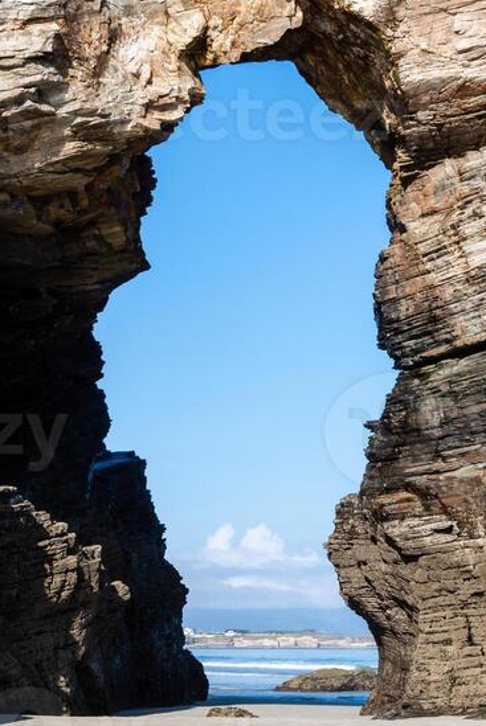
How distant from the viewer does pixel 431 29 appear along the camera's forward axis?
31.8m

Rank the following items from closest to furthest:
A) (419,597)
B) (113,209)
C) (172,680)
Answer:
1. (419,597)
2. (113,209)
3. (172,680)

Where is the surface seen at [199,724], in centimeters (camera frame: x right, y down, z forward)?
(-97, 799, 2782)

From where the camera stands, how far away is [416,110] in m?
32.2

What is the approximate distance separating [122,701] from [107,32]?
63.9 ft

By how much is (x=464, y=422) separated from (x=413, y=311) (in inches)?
126

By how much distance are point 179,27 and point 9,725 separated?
18034 mm

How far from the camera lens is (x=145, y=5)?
111ft

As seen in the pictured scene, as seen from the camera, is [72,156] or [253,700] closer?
[72,156]

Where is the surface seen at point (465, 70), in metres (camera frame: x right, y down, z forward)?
(5.38, -7.05, 31.35)

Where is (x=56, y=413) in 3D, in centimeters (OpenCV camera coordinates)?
(-630, 171, 4325)

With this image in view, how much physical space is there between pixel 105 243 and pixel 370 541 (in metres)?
12.4

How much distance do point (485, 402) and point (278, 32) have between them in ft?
35.9

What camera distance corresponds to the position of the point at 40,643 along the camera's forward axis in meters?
30.9

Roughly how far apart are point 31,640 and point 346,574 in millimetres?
8030

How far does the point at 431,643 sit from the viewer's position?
2893 centimetres

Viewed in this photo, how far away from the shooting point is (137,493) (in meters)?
46.8

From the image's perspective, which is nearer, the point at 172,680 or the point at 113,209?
the point at 113,209

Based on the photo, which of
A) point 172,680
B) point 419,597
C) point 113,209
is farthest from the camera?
point 172,680

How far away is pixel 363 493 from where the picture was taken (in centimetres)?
3267

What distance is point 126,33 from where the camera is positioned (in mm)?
33455

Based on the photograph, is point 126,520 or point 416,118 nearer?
point 416,118

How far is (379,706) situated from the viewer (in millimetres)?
30514
